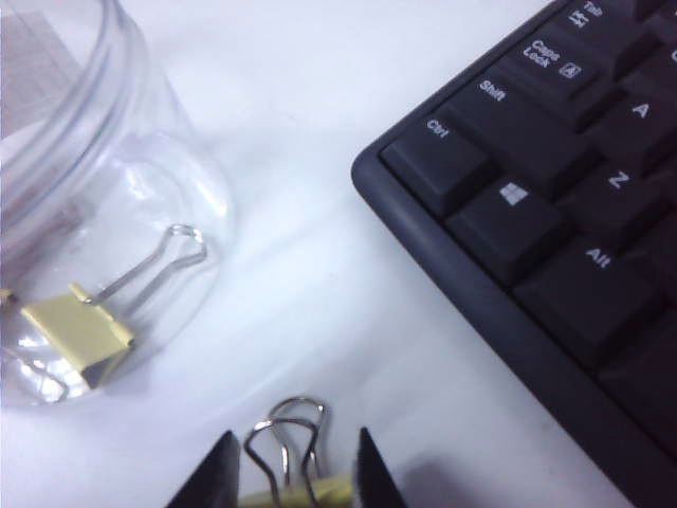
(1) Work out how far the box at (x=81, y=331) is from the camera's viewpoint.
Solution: approx. 13.1 cm
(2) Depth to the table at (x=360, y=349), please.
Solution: approx. 12.7 cm
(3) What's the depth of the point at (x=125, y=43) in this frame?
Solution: approx. 10.0 cm
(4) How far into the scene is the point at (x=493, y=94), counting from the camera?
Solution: approx. 13.3 cm
